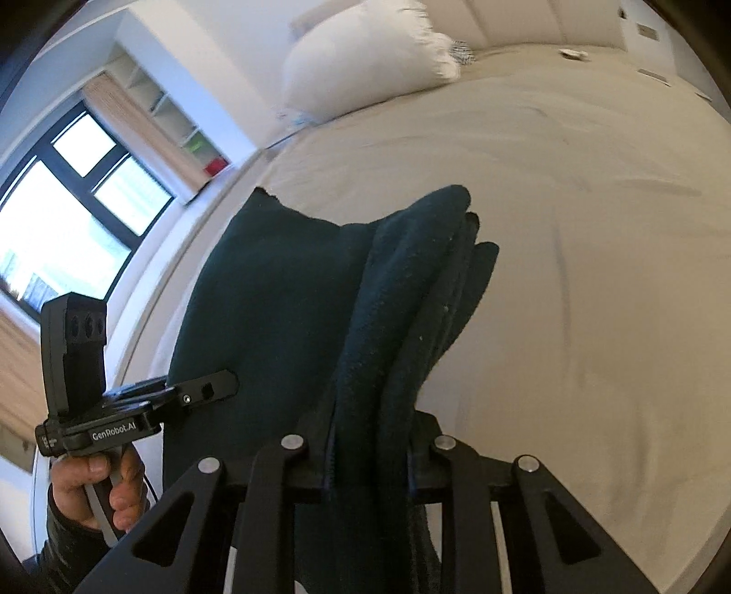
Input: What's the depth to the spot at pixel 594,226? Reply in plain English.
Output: In camera coordinates, the spot at pixel 594,226 has a depth of 267mm.
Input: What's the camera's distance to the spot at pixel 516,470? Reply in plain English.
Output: Looking through the camera, the spot at pixel 516,470 is about 66mm away.
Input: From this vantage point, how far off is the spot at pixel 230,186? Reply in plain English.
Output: The z-distance from the camera to the spot at pixel 230,186 is 1510mm.
